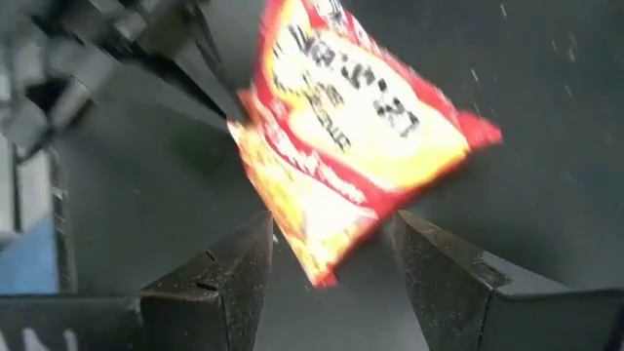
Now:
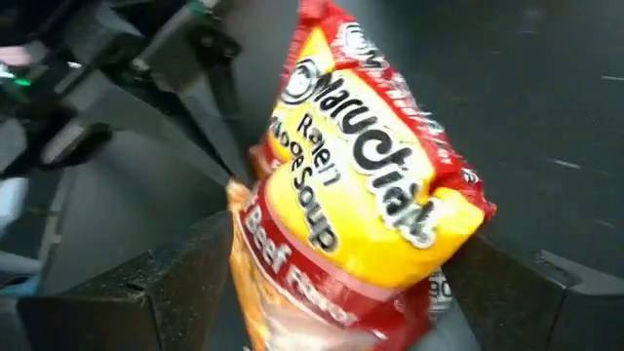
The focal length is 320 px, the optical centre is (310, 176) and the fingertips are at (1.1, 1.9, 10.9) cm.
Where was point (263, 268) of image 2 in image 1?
[298, 170]
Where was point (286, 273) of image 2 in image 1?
[318, 172]
